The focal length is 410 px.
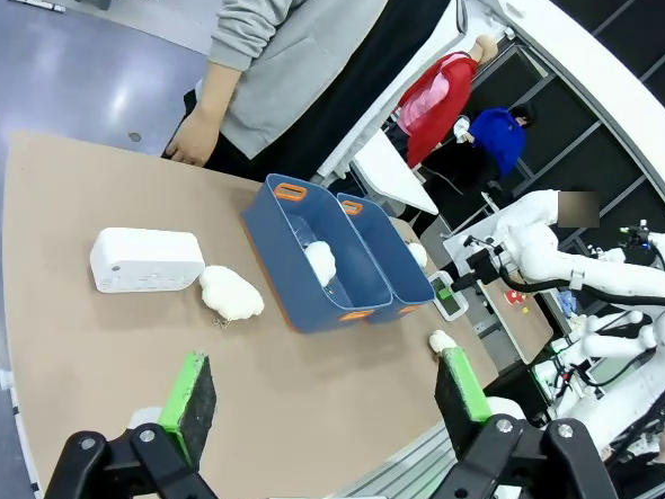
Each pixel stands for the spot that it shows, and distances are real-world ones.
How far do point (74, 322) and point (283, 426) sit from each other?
294 millimetres

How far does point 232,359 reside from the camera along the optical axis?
51.9cm

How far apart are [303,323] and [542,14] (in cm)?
548.0

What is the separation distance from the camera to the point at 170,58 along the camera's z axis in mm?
2620

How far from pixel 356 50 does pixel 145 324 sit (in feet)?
2.07

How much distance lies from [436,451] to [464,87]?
2.29 m

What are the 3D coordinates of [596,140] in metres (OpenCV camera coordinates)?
(3.177, -1.314, 4.078)

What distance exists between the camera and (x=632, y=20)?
336.5 cm

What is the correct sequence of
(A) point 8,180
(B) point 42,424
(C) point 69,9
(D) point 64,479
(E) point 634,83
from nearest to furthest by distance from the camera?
1. (D) point 64,479
2. (B) point 42,424
3. (A) point 8,180
4. (C) point 69,9
5. (E) point 634,83

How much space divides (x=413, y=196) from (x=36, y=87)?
1.93 m

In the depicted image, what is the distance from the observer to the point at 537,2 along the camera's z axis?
418.5cm

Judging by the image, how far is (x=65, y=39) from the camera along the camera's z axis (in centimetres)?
188.4

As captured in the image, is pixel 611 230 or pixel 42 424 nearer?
pixel 42 424

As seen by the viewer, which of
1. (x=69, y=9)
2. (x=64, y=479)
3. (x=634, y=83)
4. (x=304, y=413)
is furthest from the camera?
(x=634, y=83)

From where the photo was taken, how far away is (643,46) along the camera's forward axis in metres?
3.35

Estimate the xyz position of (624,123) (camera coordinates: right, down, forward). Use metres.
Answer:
(3.345, -1.444, 3.670)

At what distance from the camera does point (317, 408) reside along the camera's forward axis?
1.864 ft

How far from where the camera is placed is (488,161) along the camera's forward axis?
3385 mm

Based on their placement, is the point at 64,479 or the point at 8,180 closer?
the point at 64,479

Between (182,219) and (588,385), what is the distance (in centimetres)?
255.0

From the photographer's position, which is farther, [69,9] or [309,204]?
[69,9]

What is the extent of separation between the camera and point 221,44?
0.62 metres

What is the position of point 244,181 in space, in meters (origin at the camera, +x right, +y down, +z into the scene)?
(-0.177, -0.136, 0.799)
